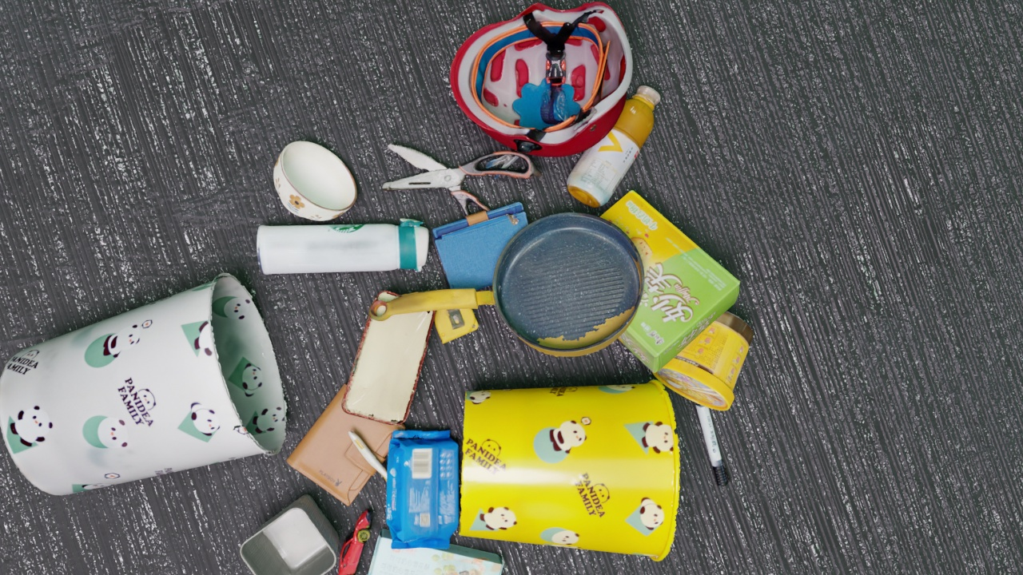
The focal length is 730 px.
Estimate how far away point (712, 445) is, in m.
1.074
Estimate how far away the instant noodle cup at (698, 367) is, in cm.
104.2
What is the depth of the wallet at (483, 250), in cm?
103.1
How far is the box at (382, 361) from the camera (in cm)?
97.6
